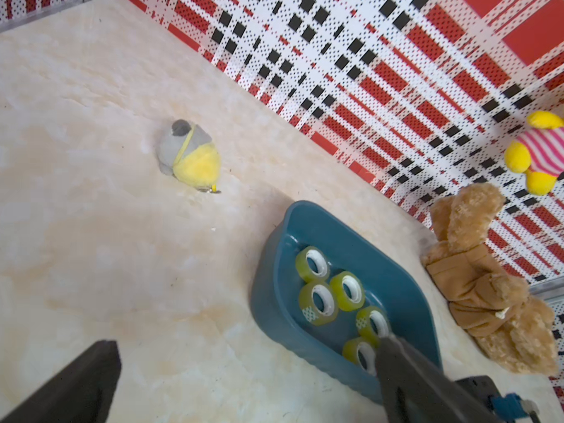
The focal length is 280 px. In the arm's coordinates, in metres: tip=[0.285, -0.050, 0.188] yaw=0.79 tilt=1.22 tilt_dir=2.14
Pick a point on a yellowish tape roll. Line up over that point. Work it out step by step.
Yellowish tape roll: pixel (351, 301)
Spot straight below the gripper: (125, 403)
Gap right in the picture ≈ 0.259 m
Gap up in the picture ≈ 0.114 m
Picture right, in the arm's axes = (cos(yaw), sin(yaw)) = (cos(0.79), sin(0.79)) = (0.704, 0.710)
Picture up, in the arm's axes = (-sin(yaw), cos(yaw)) = (-0.710, 0.704)
Move = gap right × picture right + gap up × picture up = 0.259 × (0.704, 0.710) + 0.114 × (-0.710, 0.704) = (0.101, 0.264) m
New position = tip + move = (0.285, -0.050) + (0.101, 0.264) = (0.386, 0.214) m
Distance to move = √(0.101² + 0.264²) = 0.283 m
Lined up before moving (within 0.02 m)? 0.283 ≥ 0.02, so no
